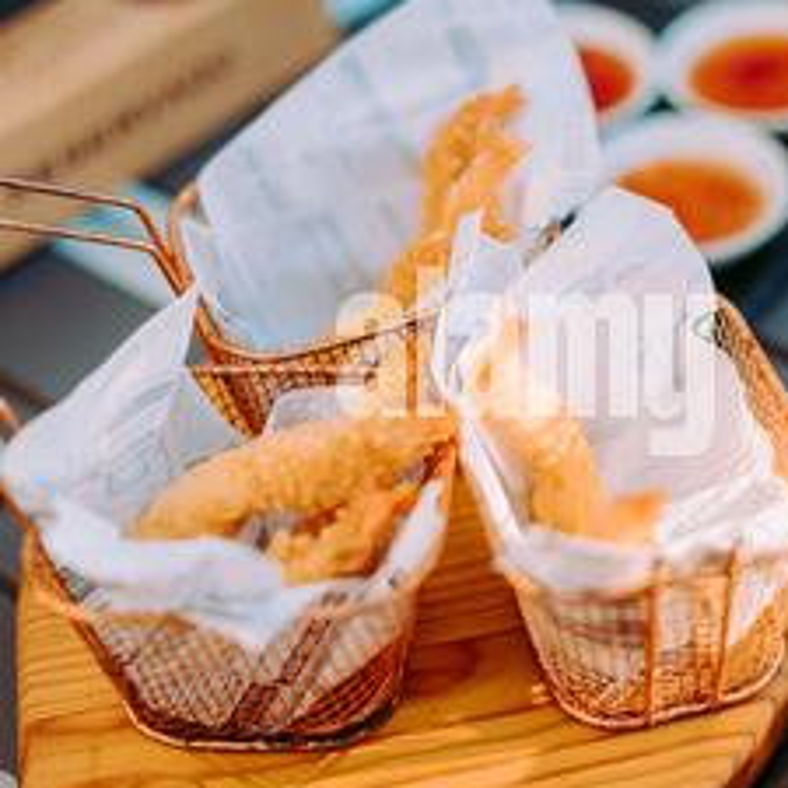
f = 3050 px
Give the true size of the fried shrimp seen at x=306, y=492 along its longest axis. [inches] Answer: 3.8 in
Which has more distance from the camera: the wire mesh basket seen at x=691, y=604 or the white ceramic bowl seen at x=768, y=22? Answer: the white ceramic bowl
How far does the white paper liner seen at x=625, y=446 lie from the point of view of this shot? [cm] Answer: 94.3 cm
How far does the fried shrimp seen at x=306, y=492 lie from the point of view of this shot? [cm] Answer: 90.7 cm
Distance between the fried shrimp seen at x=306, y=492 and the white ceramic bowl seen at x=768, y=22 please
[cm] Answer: 42.1 cm
